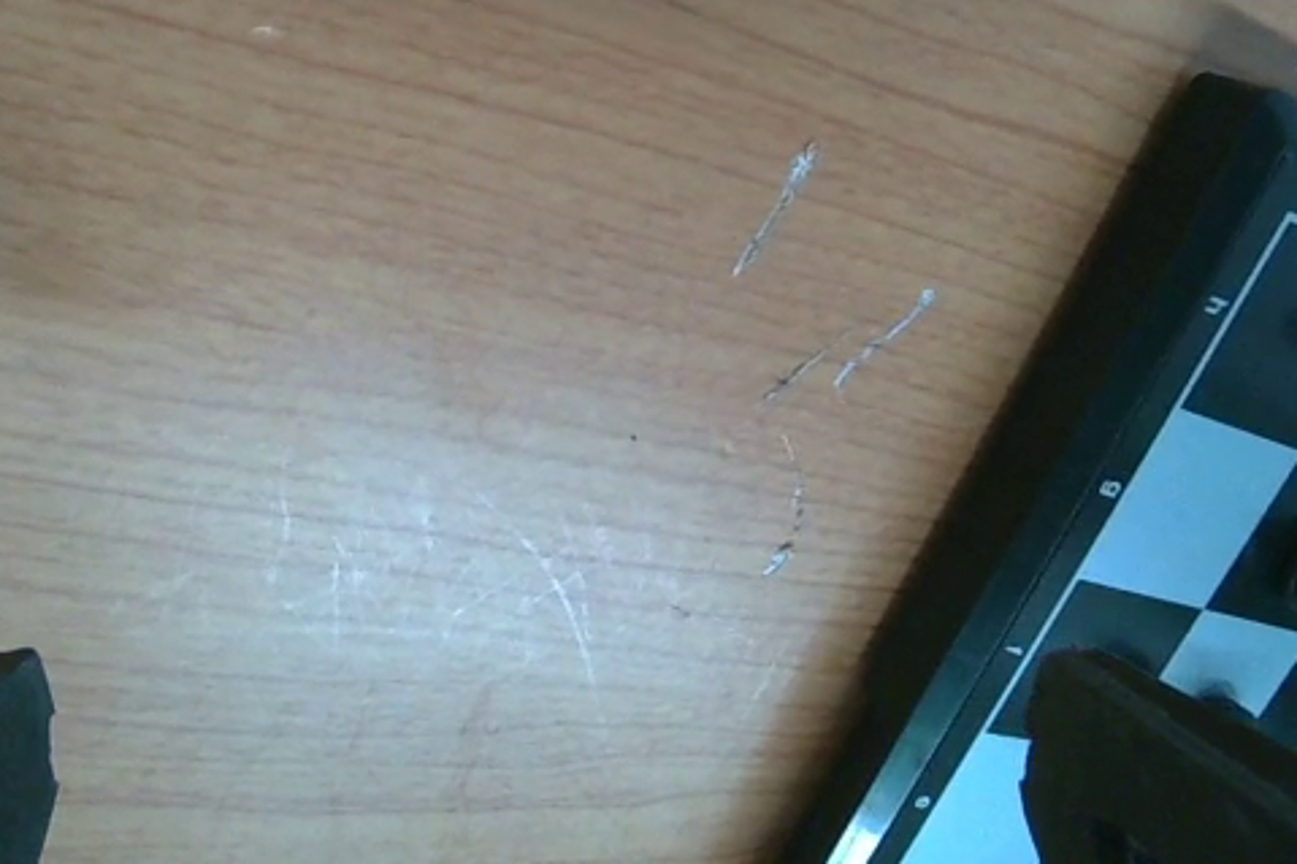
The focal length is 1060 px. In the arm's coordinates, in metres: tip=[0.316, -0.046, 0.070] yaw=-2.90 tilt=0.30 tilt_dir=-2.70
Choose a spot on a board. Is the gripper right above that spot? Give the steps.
Board: at (1206, 404)
Spot straight below the gripper: (417, 435)
Error right in the image ≈ 0.121 m
Error up in the image ≈ -0.003 m
Image right, in the arm's axes = (cos(yaw), sin(yaw)) = (cos(-2.90), sin(-2.90)) = (-0.971, -0.239)
Image up, in the arm's axes = (-sin(yaw), cos(yaw)) = (0.239, -0.971)
Move = error right × image right + error up × image up = 0.121 × (-0.971, -0.239) + (-0.003) × (0.239, -0.971) = (-0.118, -0.026) m
Target = tip + move = (0.316, -0.046) + (-0.118, -0.026) = (0.198, -0.072) m
Length of the move = √((-0.118)² + (-0.026)²) = 0.121 m
Lined up (within 0.02 m)? 0.121 ≥ 0.02, so no
